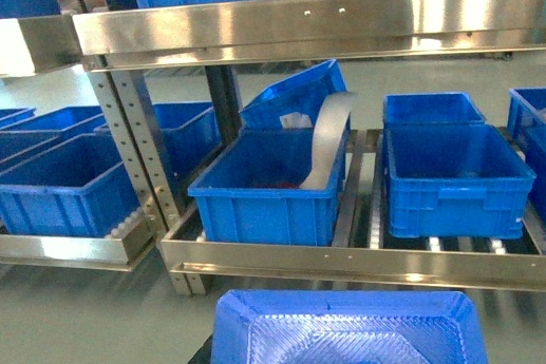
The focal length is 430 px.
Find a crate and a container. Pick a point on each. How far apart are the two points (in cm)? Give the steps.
Crate: pixel (70, 192), depth ≈ 113.2 cm
Container: pixel (438, 200), depth ≈ 103.0 cm
Difference in the image plane ≈ 94.8 cm
Depth difference = 113.2 - 103.0 = 10.2 cm
Distance = √(difference in the image plane² + depth difference²) = √(94.8² + 10.2²) = 95.3 cm
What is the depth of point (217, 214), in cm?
107.9
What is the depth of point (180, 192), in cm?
127.7
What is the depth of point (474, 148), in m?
1.356
